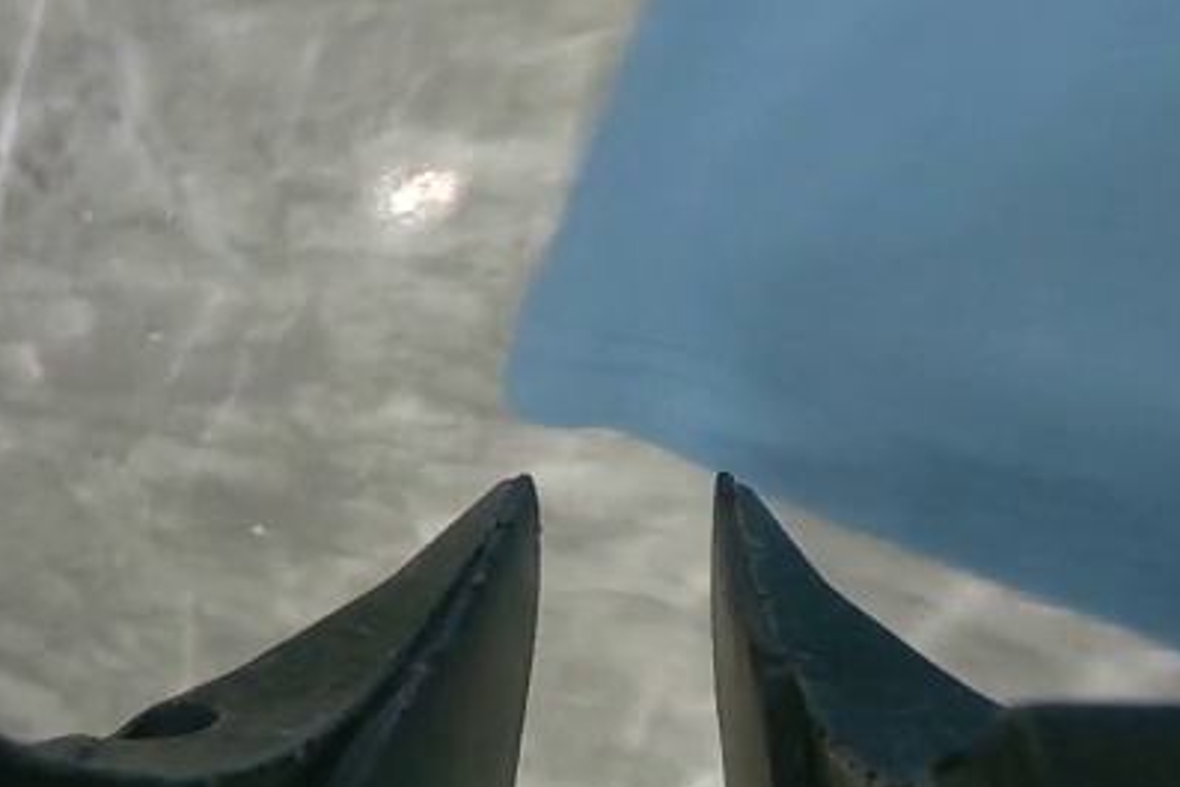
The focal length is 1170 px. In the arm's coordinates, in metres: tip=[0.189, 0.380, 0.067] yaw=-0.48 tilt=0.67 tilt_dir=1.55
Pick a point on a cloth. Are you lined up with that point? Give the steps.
Cloth: at (1086, 182)
Spot straight below the gripper: (738, 398)
Gap right in the picture ≈ 0.051 m
Gap up in the picture ≈ 0.038 m
Picture right, in the arm's axes = (cos(yaw), sin(yaw)) = (cos(-0.48), sin(-0.48)) = (0.887, -0.462)
Picture up, in the arm's axes = (-sin(yaw), cos(yaw)) = (0.462, 0.887)
Move = gap right · picture right + gap up · picture up = 0.051 · (0.887, -0.462) + 0.038 · (0.462, 0.887) = (0.063, 0.010) m
Goal = tip + move = (0.189, 0.380) + (0.063, 0.010) = (0.252, 0.390) m
Distance to move = √(0.063² + 0.010²) = 0.064 m
Lined up (within 0.02 m)? 0.064 ≥ 0.02, so no
